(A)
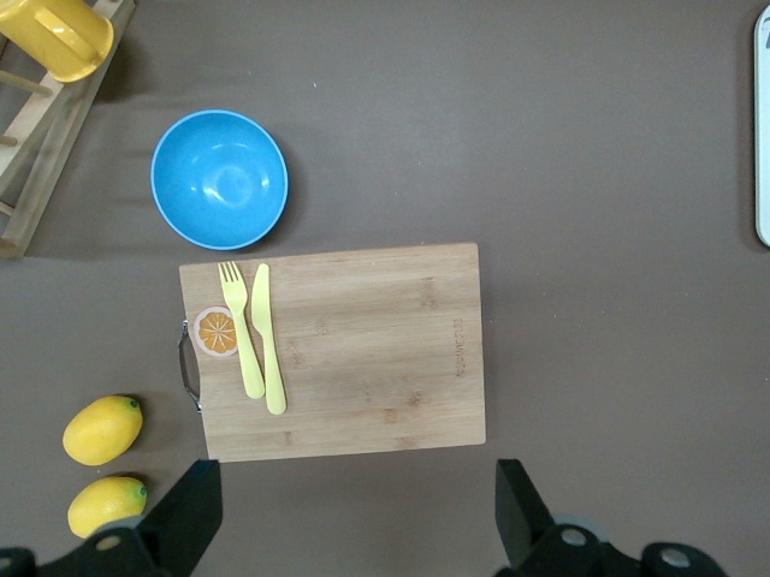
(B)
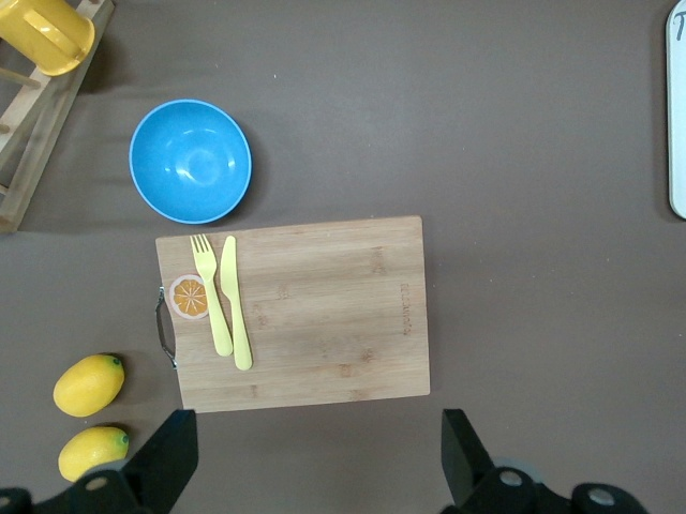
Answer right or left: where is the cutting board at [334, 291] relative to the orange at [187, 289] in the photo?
right
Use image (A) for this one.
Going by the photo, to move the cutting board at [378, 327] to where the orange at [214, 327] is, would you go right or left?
left
